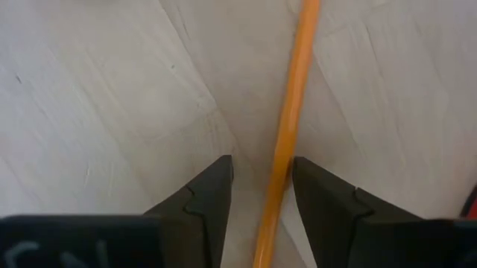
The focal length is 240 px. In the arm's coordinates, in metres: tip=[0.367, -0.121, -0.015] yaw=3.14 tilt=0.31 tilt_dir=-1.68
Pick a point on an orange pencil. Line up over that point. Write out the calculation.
Orange pencil: pixel (289, 141)
Where the gripper would land: (260, 174)
Error right in the image ≈ 0.011 m
Error up in the image ≈ 0.015 m
Image right, in the arm's axes = (cos(yaw), sin(yaw)) = (cos(3.14), sin(3.14)) = (-1.000, 0.002)
Image up, in the arm's axes = (-sin(yaw), cos(yaw)) = (-0.002, -1.000)
Move = error right · image right + error up · image up = 0.011 · (-1.000, 0.002) + 0.015 · (-0.002, -1.000) = (-0.011, -0.015) m
New position = tip + move = (0.367, -0.121) + (-0.011, -0.015) = (0.356, -0.136) m
Length of the move = √((-0.011)² + (-0.015)²) = 0.019 m
Already lined up (within 0.02 m)? 0.019 < 0.02, so yes
